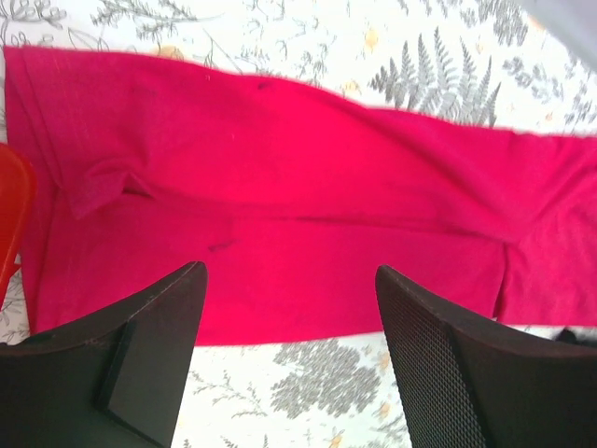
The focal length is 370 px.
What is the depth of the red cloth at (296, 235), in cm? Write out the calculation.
Real size ≈ 21.3 cm
Edges: (289, 341), (308, 87)
Size in the image = sqrt((308 - 289)^2 + (341 - 87)^2) = 255 px
Depth = focal length * real size / size in the image = 370 * 21.3 / 255 = 30.9 cm
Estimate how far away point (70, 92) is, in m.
0.226
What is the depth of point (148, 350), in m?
0.093
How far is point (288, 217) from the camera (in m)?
0.299
